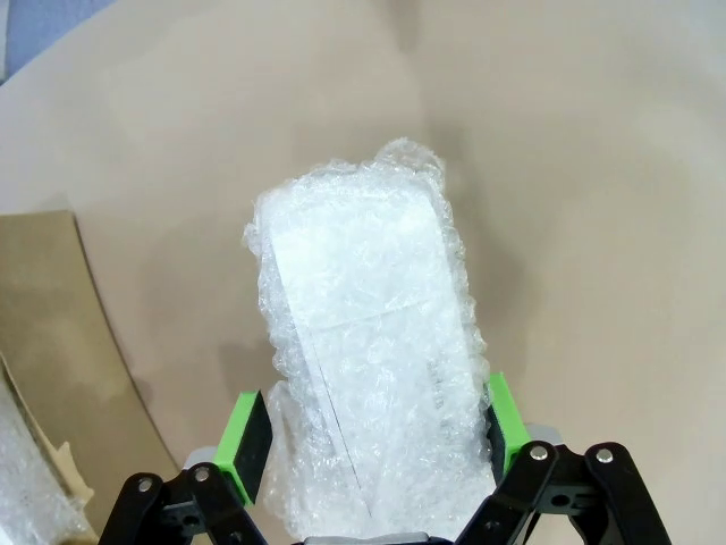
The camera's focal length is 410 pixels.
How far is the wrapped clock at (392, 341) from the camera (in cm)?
12.2
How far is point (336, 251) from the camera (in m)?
0.110
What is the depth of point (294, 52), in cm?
17.6
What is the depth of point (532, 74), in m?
0.173
